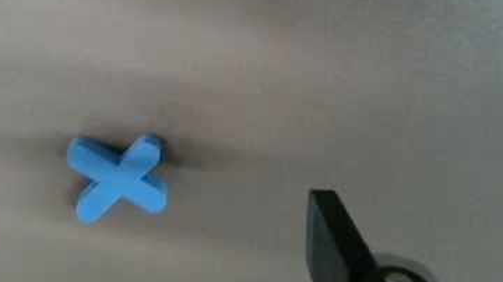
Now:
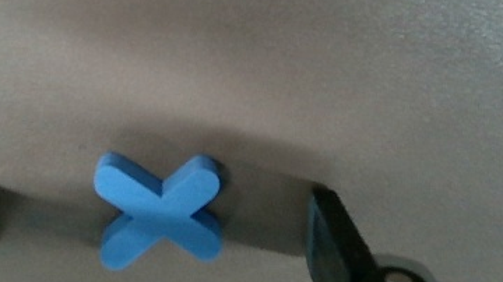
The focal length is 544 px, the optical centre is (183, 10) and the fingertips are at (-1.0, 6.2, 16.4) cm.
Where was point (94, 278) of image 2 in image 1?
[75, 231]
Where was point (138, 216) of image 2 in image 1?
[102, 181]
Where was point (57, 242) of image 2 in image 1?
[45, 205]
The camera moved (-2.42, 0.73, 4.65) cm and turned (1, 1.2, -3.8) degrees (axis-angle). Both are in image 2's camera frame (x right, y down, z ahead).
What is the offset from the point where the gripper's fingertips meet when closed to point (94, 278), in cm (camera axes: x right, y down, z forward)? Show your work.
Match in image 1: (75, 231)
Lens distortion: small
Without the rotation = (75, 231) rotated by (-1, -1.2, 3.8) degrees = (47, 235)
Parallax in x = 47 - 94 = -47 px
Pixels from centre = 47 - 183 = -136 px
Depth = (focal length × move right - pixels from centre × move ahead) / parallax = (544 × (-2.42) - (-136) × 4.65) / (-47) = (-1316.48 - (-632.4)) / (-47) = -684.08 / (-47) = 14.6 cm
Right of the camera = (x - centre x) × depth / focal length = (94 - 183) × 14.6 / 544 = -2.4 cm
Down from the camera = (y - centre y) × depth / focal length = (278 - 10) × 14.6 / 544 = 7.2 cm
Offset = (right, down, depth) - fingertips = (-2.4, 7.2, 14.6) - (-1.0, 6.2, 16.4) = (-1.4, 1.0, -1.8) cm
If I closed now, would that point be between the fingertips? yes
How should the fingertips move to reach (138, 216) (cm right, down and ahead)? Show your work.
Match in image 1: (102, 181)
Lens distortion: small
Without the rotation = (102, 181) rotated by (-1, -1.2, 3.8) degrees = (78, 186)
Parallax in x = 78 - 138 = -60 px
Pixels from centre = 78 - 183 = -105 px
Depth = (focal length × move right - pixels from centre × move ahead) / parallax = (544 × (-2.42) - (-105) × 4.65) / (-60) = (-1316.48 - (-488.25)) / (-60) = -828.23 / (-60) = 13.8 cm
Right of the camera = (x - centre x) × depth / focal length = (138 - 183) × 13.8 / 544 = -1.1 cm
Down from the camera = (y - centre y) × depth / focal length = (216 - 10) × 13.8 / 544 = 5.2 cm
Offset = (right, down, depth) - fingertips = (-1.1, 5.2, 13.8) - (-1.0, 6.2, 16.4) = (-0.1, -1.0, -2.6) cm
If I closed now, would that point be between the fingertips? maybe
